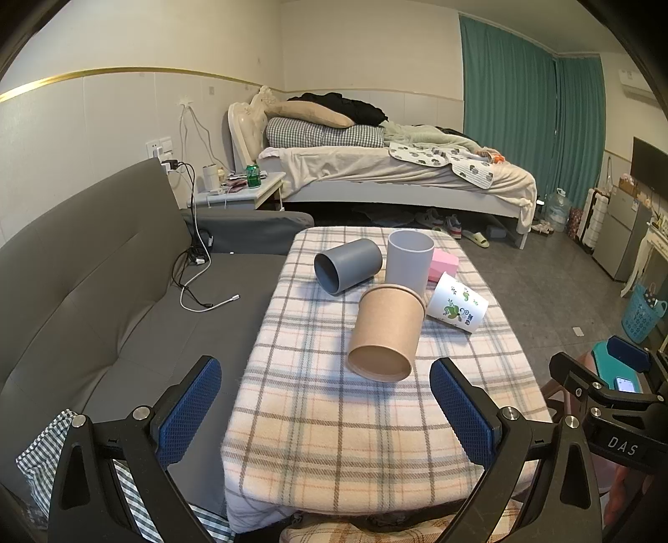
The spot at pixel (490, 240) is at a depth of 166 cm.
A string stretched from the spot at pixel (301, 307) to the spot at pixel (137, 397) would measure 48 cm.
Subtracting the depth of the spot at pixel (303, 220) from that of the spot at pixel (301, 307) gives -50 cm.
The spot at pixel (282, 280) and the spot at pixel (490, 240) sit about 183 cm from each other.
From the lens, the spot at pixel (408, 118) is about 239 cm away.
